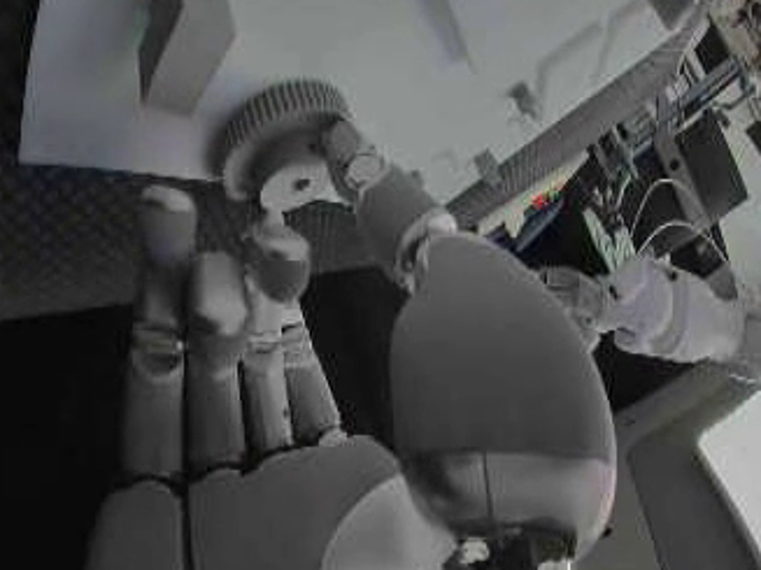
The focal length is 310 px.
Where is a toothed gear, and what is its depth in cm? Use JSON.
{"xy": [287, 110], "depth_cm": 10.3}
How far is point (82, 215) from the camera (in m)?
0.106
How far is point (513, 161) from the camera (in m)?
0.371
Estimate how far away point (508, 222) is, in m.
1.583
